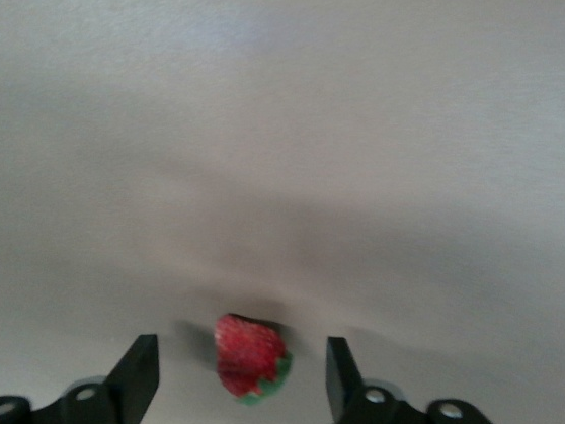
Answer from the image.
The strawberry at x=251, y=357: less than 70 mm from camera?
no

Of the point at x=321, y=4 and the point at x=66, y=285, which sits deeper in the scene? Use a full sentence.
Between the point at x=321, y=4 and the point at x=66, y=285, the object deeper in the scene is the point at x=66, y=285.

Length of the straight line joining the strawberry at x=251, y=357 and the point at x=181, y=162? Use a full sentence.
Between the strawberry at x=251, y=357 and the point at x=181, y=162, the distance is 84 mm.

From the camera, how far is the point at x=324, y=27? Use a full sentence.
The estimated depth of the point at x=324, y=27 from the camera is 148 mm.

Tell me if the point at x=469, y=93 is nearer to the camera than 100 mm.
no

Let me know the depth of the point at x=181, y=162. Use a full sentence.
Seen from the camera, the point at x=181, y=162 lies at a depth of 159 mm.

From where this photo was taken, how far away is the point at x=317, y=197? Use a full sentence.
Relative to the camera, the point at x=317, y=197 sits at a depth of 161 mm.

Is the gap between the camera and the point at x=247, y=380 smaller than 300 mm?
yes

